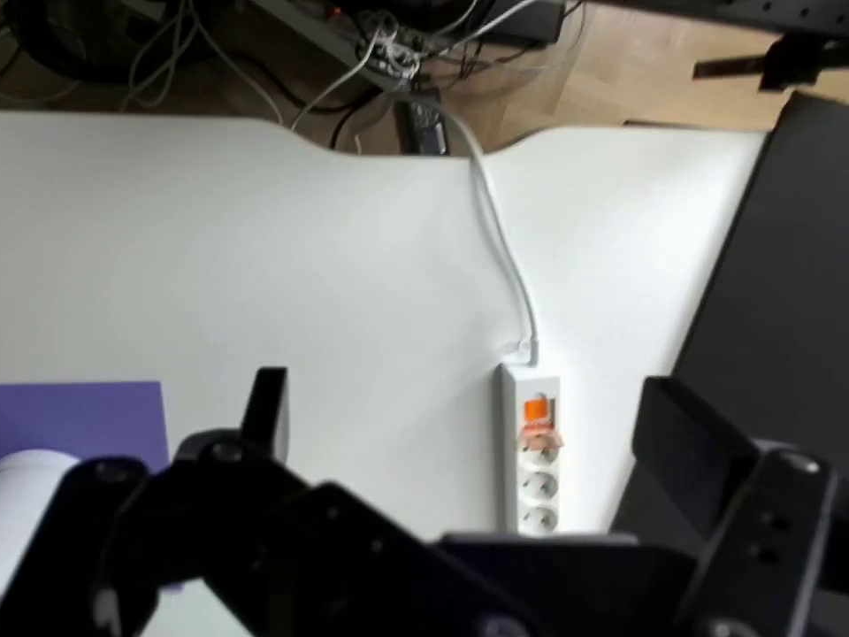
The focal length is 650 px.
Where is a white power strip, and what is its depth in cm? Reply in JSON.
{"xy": [531, 483], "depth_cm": 67.5}
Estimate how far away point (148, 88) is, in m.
1.237
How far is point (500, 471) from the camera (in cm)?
69.6
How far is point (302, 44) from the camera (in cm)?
124.2
